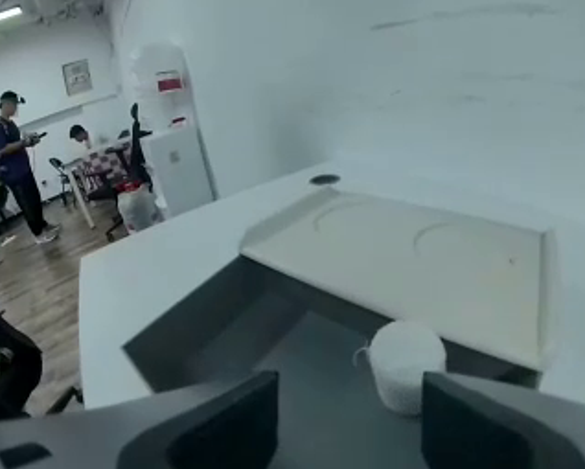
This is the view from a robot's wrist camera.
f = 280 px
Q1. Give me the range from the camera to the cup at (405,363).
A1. around 11.9 cm

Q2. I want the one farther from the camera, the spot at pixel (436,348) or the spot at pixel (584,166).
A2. the spot at pixel (584,166)

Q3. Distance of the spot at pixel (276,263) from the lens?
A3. around 20.3 cm

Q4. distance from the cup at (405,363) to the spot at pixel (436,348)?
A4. around 1.7 cm

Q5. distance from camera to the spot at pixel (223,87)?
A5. around 102.3 cm

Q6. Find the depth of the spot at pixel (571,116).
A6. around 23.8 cm

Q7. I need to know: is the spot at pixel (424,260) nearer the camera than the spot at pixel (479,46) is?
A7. yes

